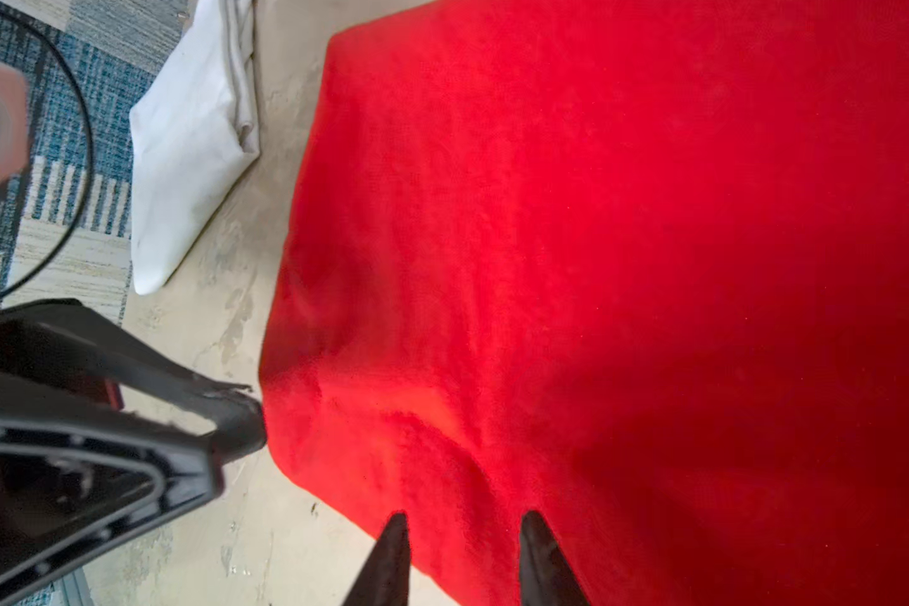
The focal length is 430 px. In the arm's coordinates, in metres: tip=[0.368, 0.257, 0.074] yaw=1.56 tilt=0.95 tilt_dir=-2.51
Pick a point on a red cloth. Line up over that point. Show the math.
Red cloth: pixel (680, 282)
Where the gripper would land: (547, 507)
Offset right in the picture ≈ 0.043 m
Offset up in the picture ≈ 0.055 m
Picture right, in the arm's axes = (cos(yaw), sin(yaw)) = (cos(1.56), sin(1.56)) = (0.011, 1.000)
Picture up, in the arm's axes = (-sin(yaw), cos(yaw)) = (-1.000, 0.011)
Move = offset right × picture right + offset up × picture up = 0.043 × (0.011, 1.000) + 0.055 × (-1.000, 0.011) = (-0.055, 0.044) m
Target = tip + move = (0.368, 0.257) + (-0.055, 0.044) = (0.313, 0.301) m
Length of the move = √((-0.055)² + 0.044²) = 0.070 m
Lined up before moving (within 0.02 m)? 0.070 ≥ 0.02, so no
